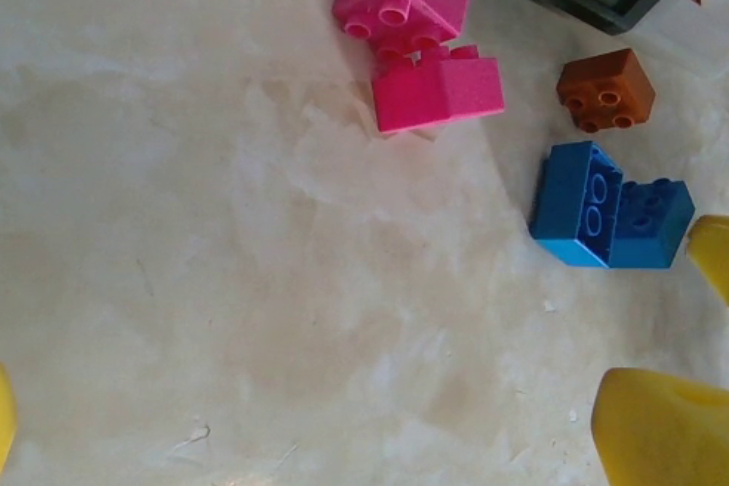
In the image, the sideways direction toward the orange-brown brick at (x=606, y=89) for the gripper is right.
In this shot, the vertical image direction of the bright blue brick at (x=580, y=191) with respect to the orange-brown brick at (x=606, y=89) is down.
From the camera's view, the bright blue brick at (x=580, y=191) is located, with respect to the hand, on the right.
